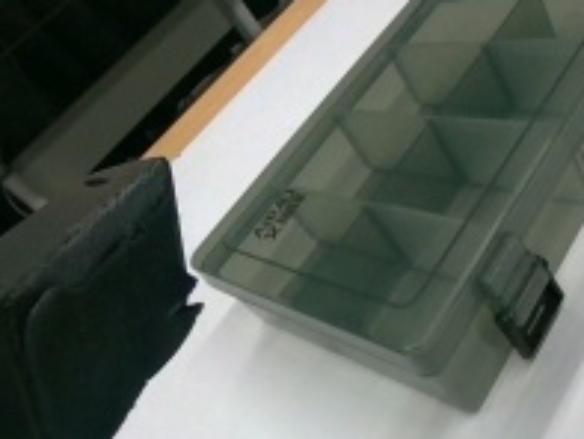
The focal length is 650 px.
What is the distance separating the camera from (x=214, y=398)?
291mm

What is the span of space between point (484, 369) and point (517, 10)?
0.558 feet

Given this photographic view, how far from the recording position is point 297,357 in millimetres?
277

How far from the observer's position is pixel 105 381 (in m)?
0.082

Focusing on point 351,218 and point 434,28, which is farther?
point 434,28

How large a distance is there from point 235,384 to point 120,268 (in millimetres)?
213

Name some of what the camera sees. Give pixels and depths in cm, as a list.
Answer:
- box (452,179): 27.6 cm

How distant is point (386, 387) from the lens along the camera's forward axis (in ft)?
0.782

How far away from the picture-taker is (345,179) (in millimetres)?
319

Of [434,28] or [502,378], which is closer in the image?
[502,378]

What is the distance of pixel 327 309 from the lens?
0.216m

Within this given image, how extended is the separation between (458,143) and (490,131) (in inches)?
0.82

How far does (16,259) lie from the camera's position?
0.250 feet

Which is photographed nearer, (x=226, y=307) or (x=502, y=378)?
(x=502, y=378)

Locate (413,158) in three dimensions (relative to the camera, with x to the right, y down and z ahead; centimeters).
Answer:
(5.0, -2.5, 25.9)

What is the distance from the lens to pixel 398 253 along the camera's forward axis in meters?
0.213

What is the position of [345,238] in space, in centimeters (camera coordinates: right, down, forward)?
(2.0, 0.7, 23.8)

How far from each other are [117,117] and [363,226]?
1735 millimetres
